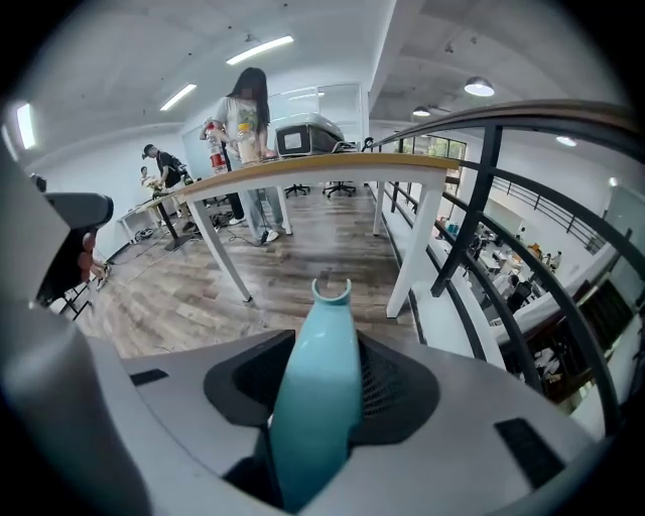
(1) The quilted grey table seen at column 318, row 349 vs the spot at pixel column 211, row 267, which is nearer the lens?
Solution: no quilted grey table in view
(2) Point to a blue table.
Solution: not in the image
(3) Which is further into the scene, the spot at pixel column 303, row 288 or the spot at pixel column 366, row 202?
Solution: the spot at pixel column 366, row 202
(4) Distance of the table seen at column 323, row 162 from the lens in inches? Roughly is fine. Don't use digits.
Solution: fourteen inches
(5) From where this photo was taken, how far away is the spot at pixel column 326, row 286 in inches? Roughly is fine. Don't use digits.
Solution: thirty-nine inches
